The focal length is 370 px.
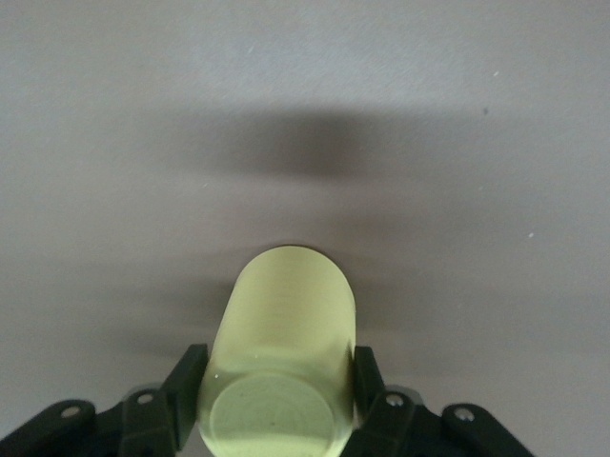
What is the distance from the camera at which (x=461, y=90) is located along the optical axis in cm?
17.4

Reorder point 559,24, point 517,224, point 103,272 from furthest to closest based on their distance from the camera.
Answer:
point 103,272, point 517,224, point 559,24

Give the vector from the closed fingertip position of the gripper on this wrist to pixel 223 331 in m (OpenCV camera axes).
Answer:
(-0.023, -0.019, -0.017)

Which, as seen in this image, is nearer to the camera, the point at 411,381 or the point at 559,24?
the point at 559,24

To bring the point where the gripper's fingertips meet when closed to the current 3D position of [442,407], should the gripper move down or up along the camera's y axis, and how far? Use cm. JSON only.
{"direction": "down", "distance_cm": 5.0}

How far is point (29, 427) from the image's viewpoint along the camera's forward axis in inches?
3.96

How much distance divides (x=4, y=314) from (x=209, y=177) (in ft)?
0.522

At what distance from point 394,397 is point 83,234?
18.5cm

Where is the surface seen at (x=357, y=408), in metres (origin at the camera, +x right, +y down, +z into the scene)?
(0.018, 0.064, 0.130)

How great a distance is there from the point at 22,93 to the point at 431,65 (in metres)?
0.203

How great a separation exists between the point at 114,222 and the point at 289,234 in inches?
3.81

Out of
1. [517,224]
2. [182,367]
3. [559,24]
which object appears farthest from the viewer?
[517,224]

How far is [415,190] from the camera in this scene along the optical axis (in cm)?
18.9

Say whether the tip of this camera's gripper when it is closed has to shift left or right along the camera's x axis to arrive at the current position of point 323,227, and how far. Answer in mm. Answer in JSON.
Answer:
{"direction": "right", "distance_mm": 19}

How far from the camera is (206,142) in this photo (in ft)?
0.615

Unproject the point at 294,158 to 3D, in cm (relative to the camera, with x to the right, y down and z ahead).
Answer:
(-0.6, -3.6, 18.8)

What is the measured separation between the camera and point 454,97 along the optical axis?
0.175 m

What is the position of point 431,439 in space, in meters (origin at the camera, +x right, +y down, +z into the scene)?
(0.035, 0.059, 0.103)

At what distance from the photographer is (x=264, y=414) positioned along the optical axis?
0.405 ft

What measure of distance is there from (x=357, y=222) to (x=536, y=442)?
0.601 feet

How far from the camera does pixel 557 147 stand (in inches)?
7.04

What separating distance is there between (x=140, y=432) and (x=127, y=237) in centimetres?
13.1

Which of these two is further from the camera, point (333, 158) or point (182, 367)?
point (333, 158)

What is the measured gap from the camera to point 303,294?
158 mm

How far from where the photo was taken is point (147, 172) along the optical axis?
0.635 feet

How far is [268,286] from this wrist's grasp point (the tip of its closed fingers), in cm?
3.5

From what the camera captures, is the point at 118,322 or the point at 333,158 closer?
the point at 333,158
